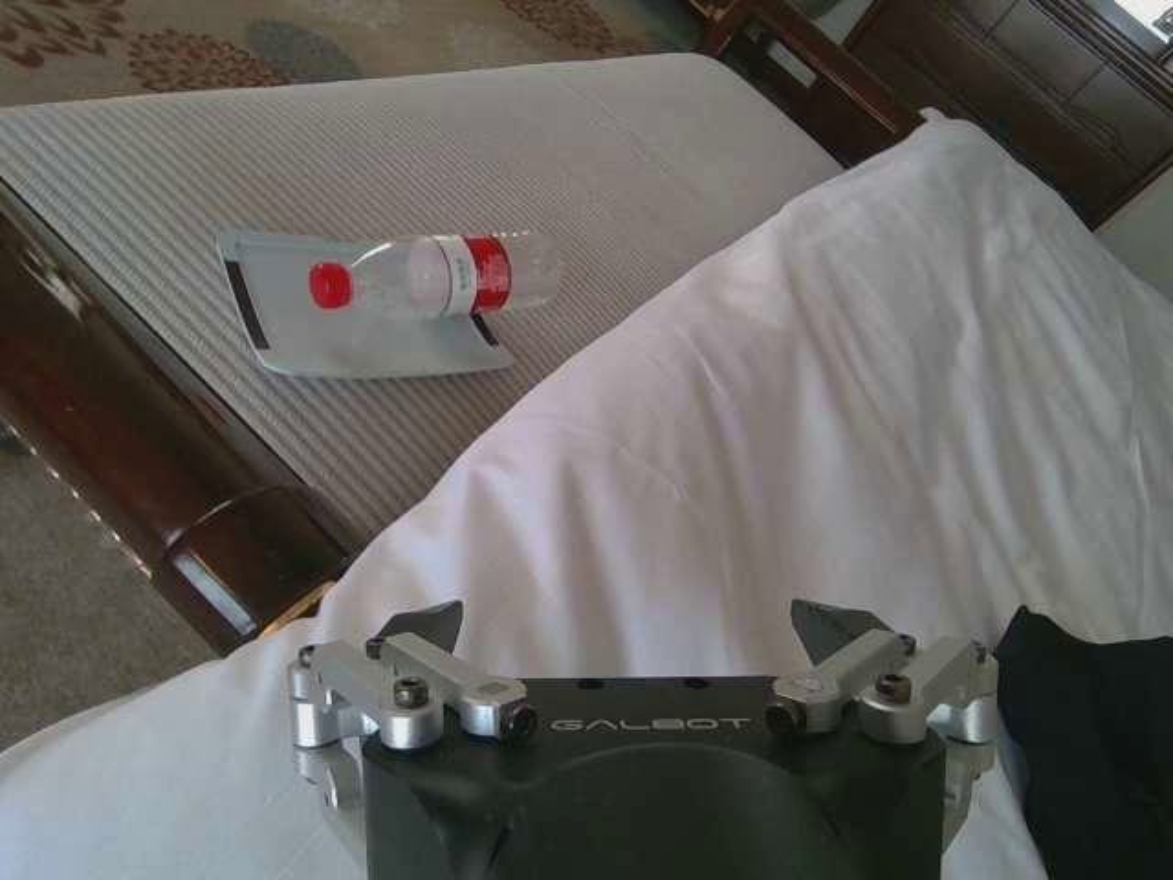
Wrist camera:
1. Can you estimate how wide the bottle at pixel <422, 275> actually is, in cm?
6.0
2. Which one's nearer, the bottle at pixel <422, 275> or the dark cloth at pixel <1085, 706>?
dark cloth
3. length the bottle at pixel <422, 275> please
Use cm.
21.0
